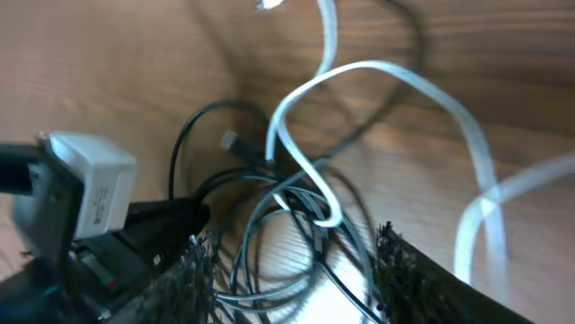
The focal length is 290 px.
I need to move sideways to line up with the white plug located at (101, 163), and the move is 8 cm to the left.
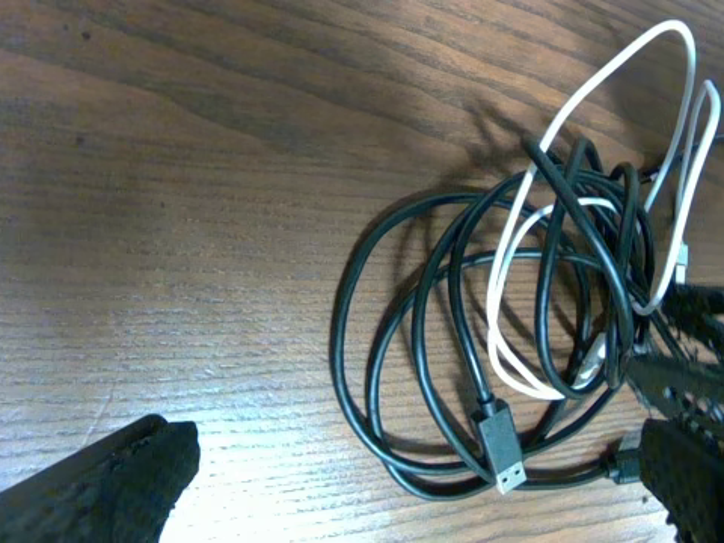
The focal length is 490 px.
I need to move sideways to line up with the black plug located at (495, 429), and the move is 3 cm to the right.
